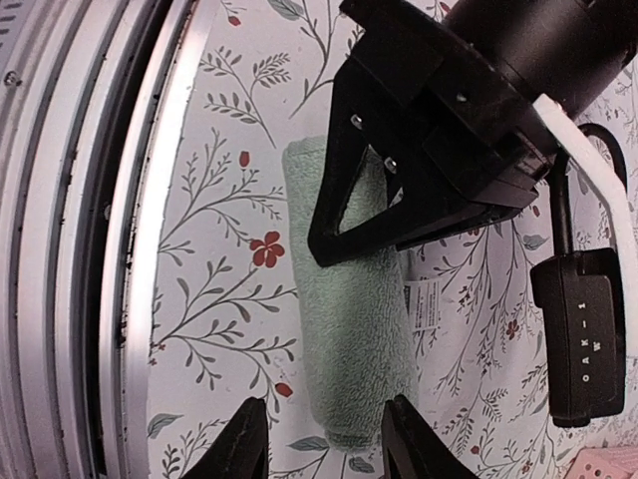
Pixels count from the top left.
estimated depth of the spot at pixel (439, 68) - 0.067 m
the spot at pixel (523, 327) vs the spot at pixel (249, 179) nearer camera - the spot at pixel (249, 179)
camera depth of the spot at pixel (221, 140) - 0.169 m
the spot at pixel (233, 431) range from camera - 0.072 m
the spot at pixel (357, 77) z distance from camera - 0.103 m
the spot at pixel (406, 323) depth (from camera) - 0.150 m
